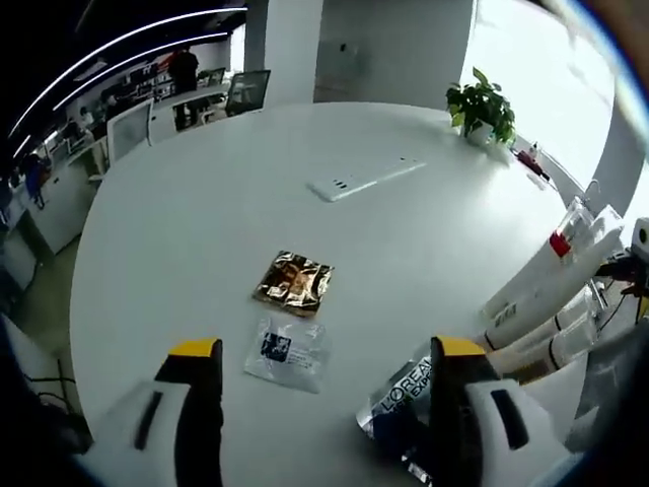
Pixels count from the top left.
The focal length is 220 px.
Input: Between the gold sachet near x=295, y=282 and the potted plant near x=485, y=110, what's closest to the camera?
(A) the potted plant (B) the gold sachet
Output: B
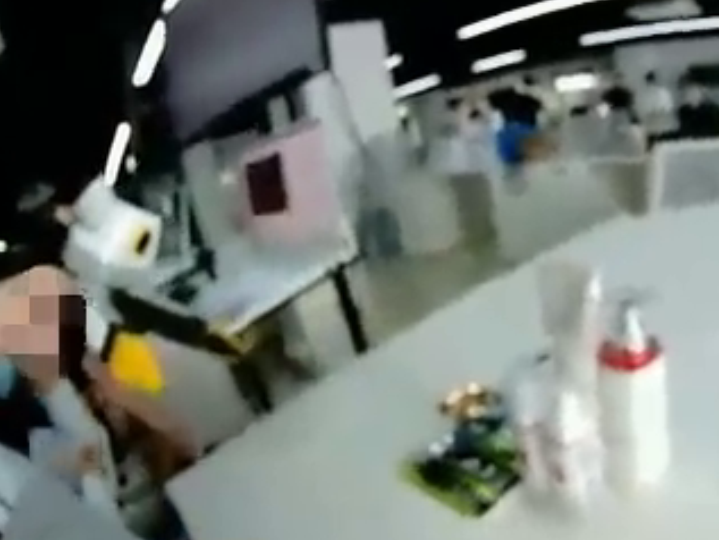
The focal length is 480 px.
Input: Between the tube near x=568, y=321 and the green packet near x=468, y=466, what's closest to the camera?
(A) the green packet (B) the tube
Output: B
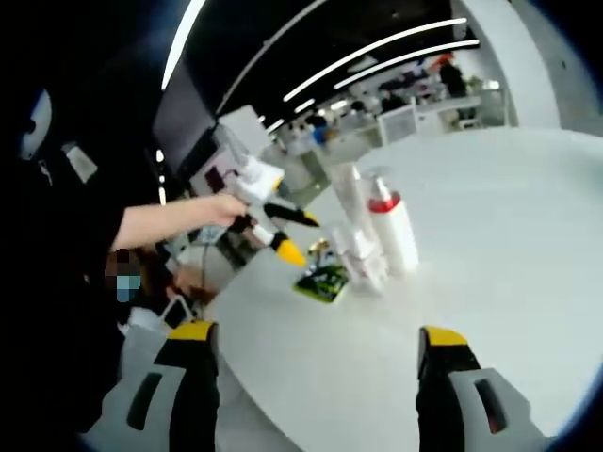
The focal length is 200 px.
Input: Between pixel x=254, y=398 and the green packet near x=325, y=281, what's closest to the camera?
(A) the green packet near x=325, y=281 (B) pixel x=254, y=398
Output: B
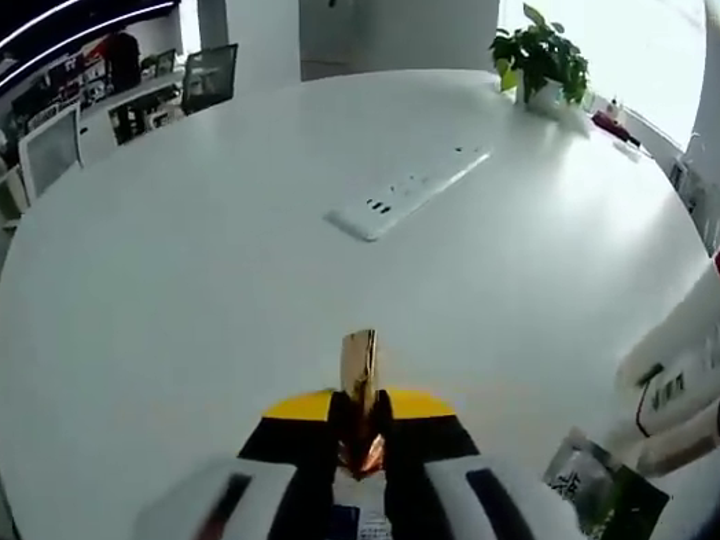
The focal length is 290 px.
Input: Between the white power strip near x=408, y=186 and the gold foil sachet near x=359, y=366, what's closest to the camera?
(A) the gold foil sachet (B) the white power strip
Output: A
